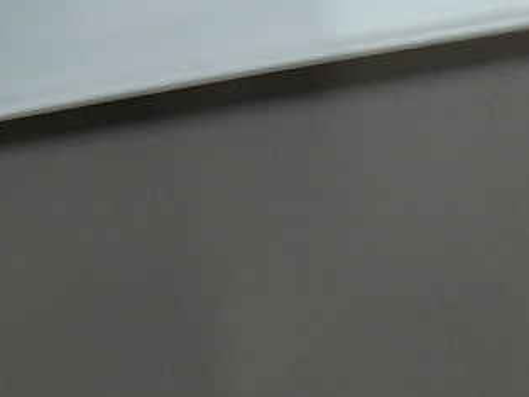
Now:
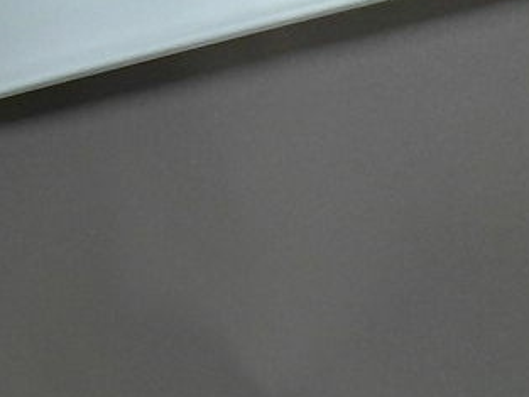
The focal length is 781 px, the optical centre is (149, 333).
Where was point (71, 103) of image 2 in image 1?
[50, 133]
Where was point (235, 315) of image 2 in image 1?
[187, 345]
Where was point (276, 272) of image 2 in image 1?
[228, 308]
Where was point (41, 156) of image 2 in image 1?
[18, 180]
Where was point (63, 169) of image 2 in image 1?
[37, 195]
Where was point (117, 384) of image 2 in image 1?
out of view
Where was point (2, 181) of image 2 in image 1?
out of view
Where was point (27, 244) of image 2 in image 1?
out of view
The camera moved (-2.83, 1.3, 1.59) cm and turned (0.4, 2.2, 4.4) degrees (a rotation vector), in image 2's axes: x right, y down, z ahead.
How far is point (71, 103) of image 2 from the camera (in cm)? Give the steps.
In image 1: (50, 133)
Lens distortion: small
Without the rotation = (50, 133) rotated by (-0.4, -2.2, -4.4) degrees = (5, 147)
Parallax in x = 5 - 71 = -66 px
Pixels from centre = 5 - 149 = -144 px
Depth = (focal length · move right - pixels from centre · move ahead) / parallax = (781 · (-2.83) - (-144) · 1.59) / (-66) = (-2210.23 - (-228.96)) / (-66) = -1981.27 / (-66) = 30.0 cm
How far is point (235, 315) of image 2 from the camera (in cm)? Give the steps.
In image 1: (187, 345)
Lens distortion: small
Without the rotation = (187, 345) rotated by (-0.4, -2.2, -4.4) degrees = (158, 349)
Parallax in x = 158 - 235 = -77 px
Pixels from centre = 158 - 149 = 9 px
Depth = (focal length · move right - pixels from centre · move ahead) / parallax = (781 · (-2.83) - 9 · 1.59) / (-77) = (-2210.23 - 14.31) / (-77) = -2224.54 / (-77) = 28.9 cm
